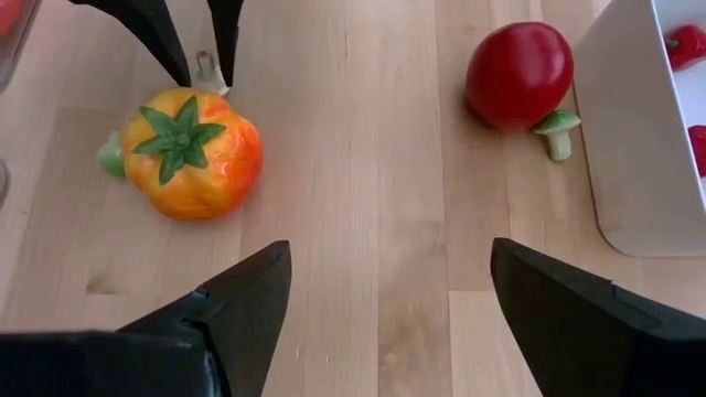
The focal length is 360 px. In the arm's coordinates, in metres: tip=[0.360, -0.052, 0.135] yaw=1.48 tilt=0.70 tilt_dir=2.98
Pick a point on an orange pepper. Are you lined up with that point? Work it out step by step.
Orange pepper: pixel (190, 143)
Going straight down, the gripper lands at: (355, 297)
Error right in the image ~ -0.094 m
Error up in the image ~ 0.074 m
Image right, in the arm's axes = (cos(yaw), sin(yaw)) = (cos(1.48), sin(1.48)) = (0.091, 0.996)
Image up, in the arm's axes = (-sin(yaw), cos(yaw)) = (-0.996, 0.091)
Move = error right * image right + error up * image up = -0.094 * (0.091, 0.996) + 0.074 * (-0.996, 0.091) = (-0.082, -0.087) m
New position = tip + move = (0.360, -0.052) + (-0.082, -0.087) = (0.278, -0.139) m
Distance to move = sqrt((-0.082)**2 + (-0.087)**2) = 0.120 m
Lined up (within 0.02 m)? 0.120 >= 0.02, so no
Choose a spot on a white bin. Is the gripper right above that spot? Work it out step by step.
White bin: pixel (641, 104)
Going straight down, the gripper lands at: (355, 297)
Error right in the image ~ 0.173 m
Error up in the image ~ 0.111 m
Image right, in the arm's axes = (cos(yaw), sin(yaw)) = (cos(1.48), sin(1.48)) = (0.091, 0.996)
Image up, in the arm's axes = (-sin(yaw), cos(yaw)) = (-0.996, 0.091)
Move = error right * image right + error up * image up = 0.173 * (0.091, 0.996) + 0.111 * (-0.996, 0.091) = (-0.095, 0.182) m
New position = tip + move = (0.360, -0.052) + (-0.095, 0.182) = (0.265, 0.130) m
Distance to move = sqrt((-0.095)**2 + 0.182**2) = 0.205 m
Lined up (within 0.02 m)? 0.205 >= 0.02, so no
